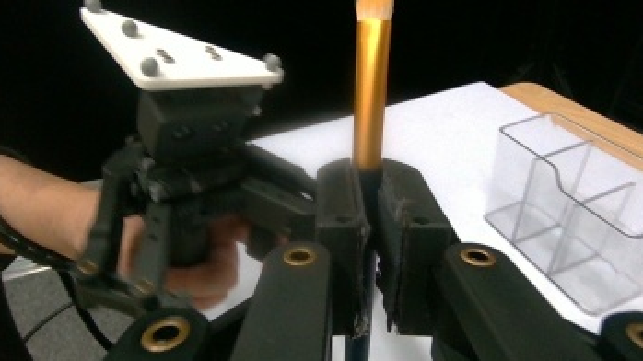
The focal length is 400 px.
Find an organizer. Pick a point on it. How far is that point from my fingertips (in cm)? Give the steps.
Where the fingertips would meet: pixel (357, 200), depth ≈ 11.2 cm
Organizer: pixel (590, 209), depth ≈ 29.2 cm
Forward = object depth - fingertip depth = 29.2 - 11.2 = 18.0 cm
Right of the fingertips ≈ 18.6 cm
Down from the fingertips ≈ 1.7 cm
Distance = √(forward² + right² + down²) = √(18.0² + 18.6² + 1.7²) = 25.9 cm
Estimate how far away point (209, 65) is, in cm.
17.4
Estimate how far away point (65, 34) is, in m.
0.97
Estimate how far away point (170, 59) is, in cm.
16.9
